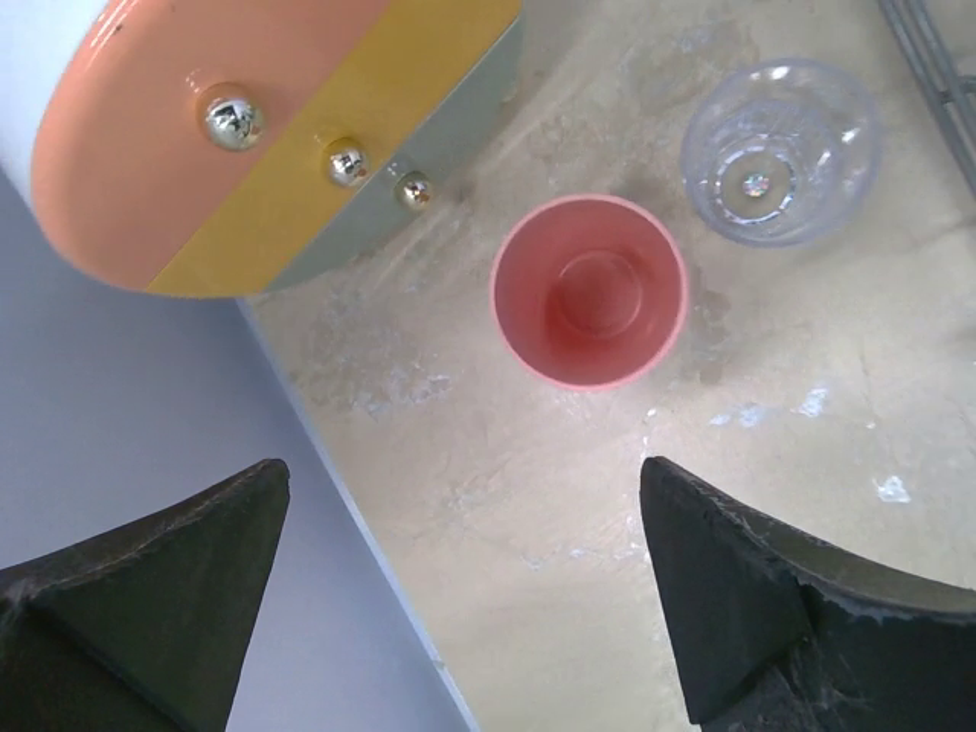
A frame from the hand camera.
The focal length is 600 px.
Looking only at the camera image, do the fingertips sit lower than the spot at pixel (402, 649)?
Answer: no
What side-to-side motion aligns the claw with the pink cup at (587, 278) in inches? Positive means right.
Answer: 2.8
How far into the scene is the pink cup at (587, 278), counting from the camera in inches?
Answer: 15.3
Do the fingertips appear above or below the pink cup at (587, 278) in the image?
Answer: below
